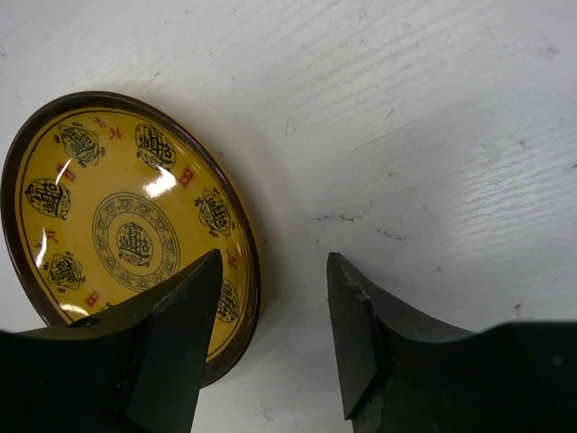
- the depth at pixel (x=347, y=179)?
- Maybe 14 centimetres.
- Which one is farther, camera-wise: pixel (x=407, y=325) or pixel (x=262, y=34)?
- Pixel (x=262, y=34).
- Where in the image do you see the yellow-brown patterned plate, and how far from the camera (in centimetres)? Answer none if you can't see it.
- (x=126, y=230), 18 centimetres
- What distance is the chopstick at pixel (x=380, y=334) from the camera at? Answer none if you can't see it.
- none
